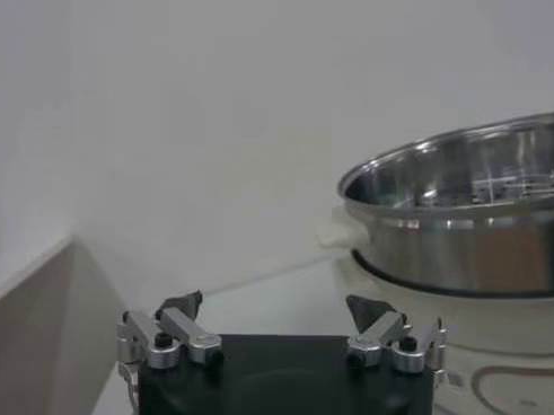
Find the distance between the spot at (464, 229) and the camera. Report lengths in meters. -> 0.272 m.
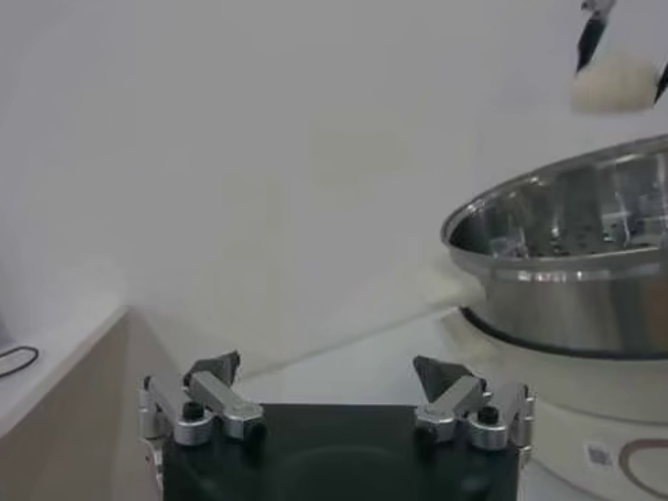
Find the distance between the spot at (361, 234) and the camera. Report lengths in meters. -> 0.733 m.
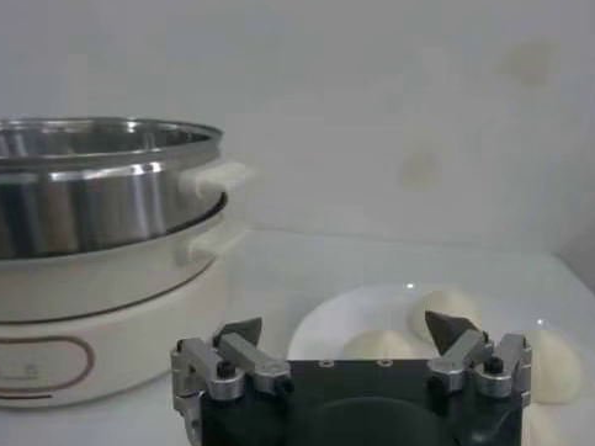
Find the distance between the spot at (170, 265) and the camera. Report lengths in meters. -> 0.362 m.
